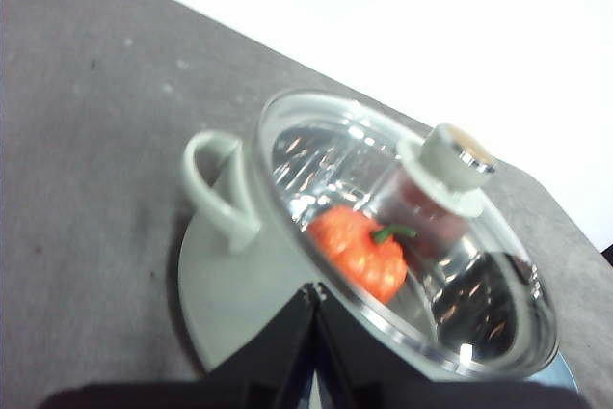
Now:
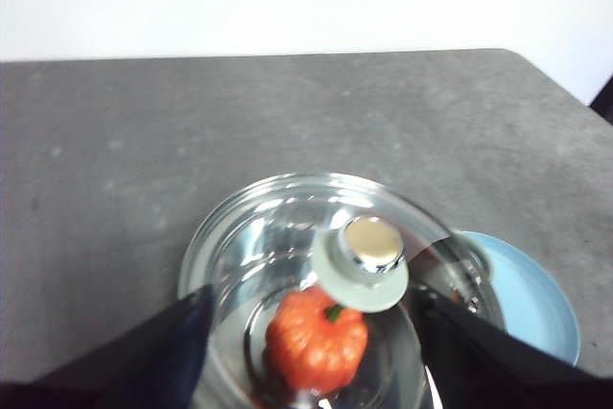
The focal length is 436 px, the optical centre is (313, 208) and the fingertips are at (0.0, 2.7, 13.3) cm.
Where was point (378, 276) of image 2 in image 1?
[467, 174]
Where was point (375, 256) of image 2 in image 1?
[471, 154]
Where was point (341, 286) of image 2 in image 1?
[426, 179]
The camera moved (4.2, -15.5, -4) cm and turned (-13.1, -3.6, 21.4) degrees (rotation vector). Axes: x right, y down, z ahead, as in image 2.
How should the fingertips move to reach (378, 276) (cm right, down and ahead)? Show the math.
In image 1: (467, 174)
Lens distortion: small
Corrected for the turn = (467, 174) rotated by (13.1, 3.6, -21.4) degrees = (464, 5)
Disparity in y = 5 − 276 = -271 px
Pixels from centre = 5 − 208 = -203 px
Depth = (focal length × move down − pixels from centre × move ahead) / disparity = (436 × (-15.5) − (-203) × (-4)) / (-271) = (-6758 − 812) / (-271) = -7570 / (-271) = 27.9 cm
Right of the camera = (x − centre x) × depth / focal length = (378 − 313) × 27.9 / 436 = 4.2 cm
Down from the camera = (y − centre y) × depth / focal length = (276 − 208) × 27.9 / 436 = 4.4 cm
Offset = (right, down, depth) − fingertips = (4.2, 4.4, 27.9) − (0.0, 2.7, 13.3) = (4.2, 1.7, 14.6) cm
If I closed now, would that point be between the fingertips? no
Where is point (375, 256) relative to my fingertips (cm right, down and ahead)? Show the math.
In image 1: (471, 154)
Lens distortion: small
Corrected for the turn = (471, 154) rotated by (13.1, 3.6, -21.4) degrees = (462, -19)
Disparity in y = -19 − 256 = -275 px
Pixels from centre = -19 − 208 = -227 px
Depth = (focal length × move down − pixels from centre × move ahead) / disparity = (436 × (-15.5) − (-227) × (-4)) / (-275) = (-6758 − 908) / (-275) = -7666 / (-275) = 27.9 cm
Right of the camera = (x − centre x) × depth / focal length = (375 − 313) × 27.9 / 436 = 4.0 cm
Down from the camera = (y − centre y) × depth / focal length = (256 − 208) × 27.9 / 436 = 3.1 cm
Offset = (right, down, depth) − fingertips = (4.0, 3.1, 27.9) − (0.0, 2.7, 13.3) = (4.0, 0.4, 14.6) cm
If I closed now, would that point be between the fingertips? no
